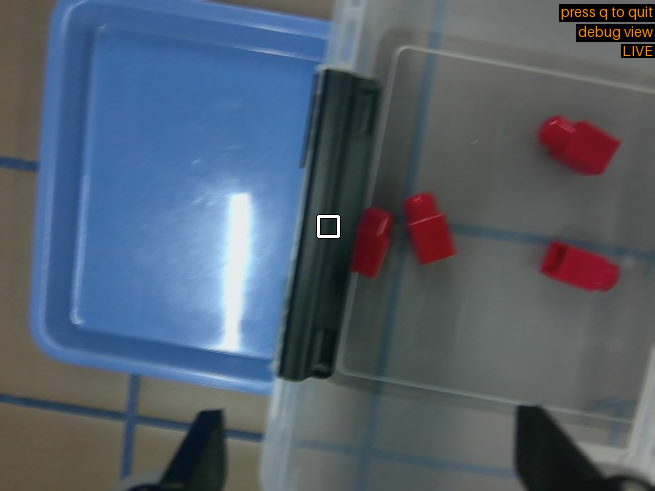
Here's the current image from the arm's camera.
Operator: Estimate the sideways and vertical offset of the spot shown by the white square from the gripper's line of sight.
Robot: 0.5 inches to the left / 2.3 inches up
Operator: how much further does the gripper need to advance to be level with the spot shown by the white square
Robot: 4.7 inches
